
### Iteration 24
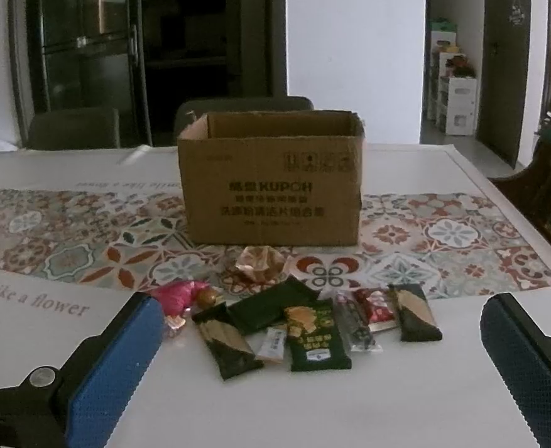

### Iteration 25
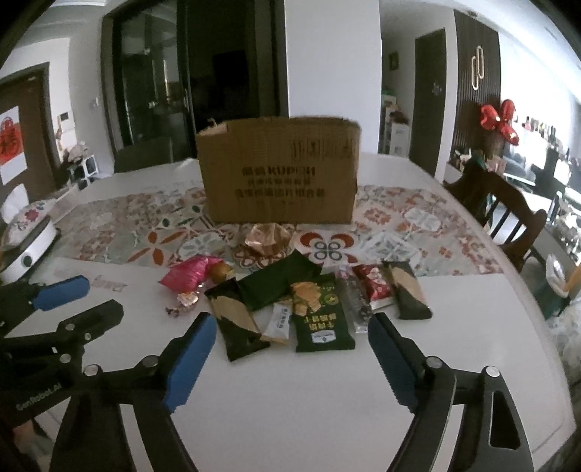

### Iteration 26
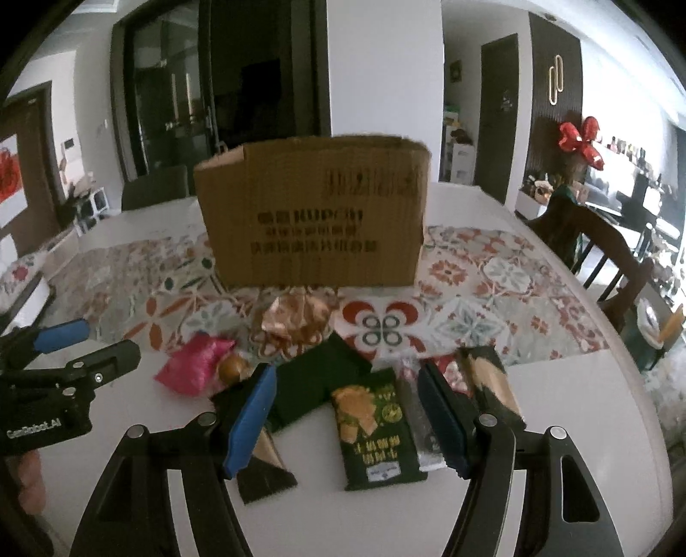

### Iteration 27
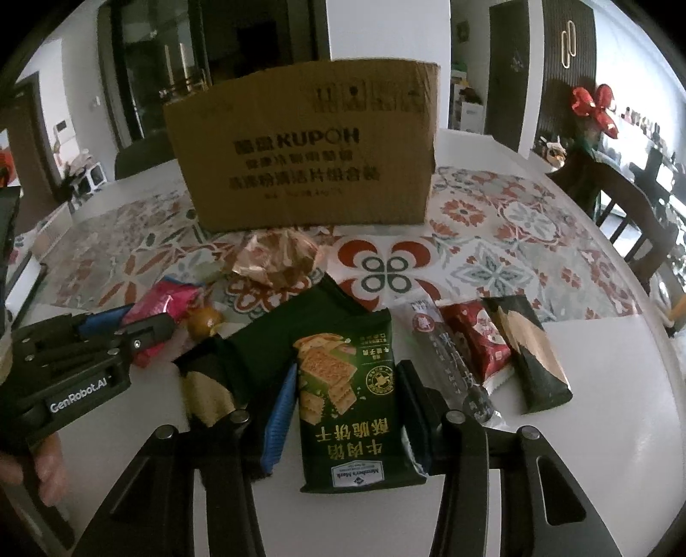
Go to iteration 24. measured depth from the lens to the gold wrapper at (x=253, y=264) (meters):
0.438
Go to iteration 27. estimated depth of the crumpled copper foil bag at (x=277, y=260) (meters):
0.176
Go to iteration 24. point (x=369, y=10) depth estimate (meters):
1.398
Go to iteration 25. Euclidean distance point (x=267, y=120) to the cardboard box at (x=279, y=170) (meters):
0.158
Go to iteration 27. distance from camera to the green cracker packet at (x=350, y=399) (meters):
0.105
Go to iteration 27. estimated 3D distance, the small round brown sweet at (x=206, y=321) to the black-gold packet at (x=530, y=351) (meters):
0.207
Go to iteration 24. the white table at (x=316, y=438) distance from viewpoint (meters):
0.265
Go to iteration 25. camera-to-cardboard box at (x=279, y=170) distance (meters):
0.308
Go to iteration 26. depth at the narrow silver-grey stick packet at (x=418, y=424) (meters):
0.157
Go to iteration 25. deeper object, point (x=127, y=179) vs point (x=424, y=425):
point (x=127, y=179)
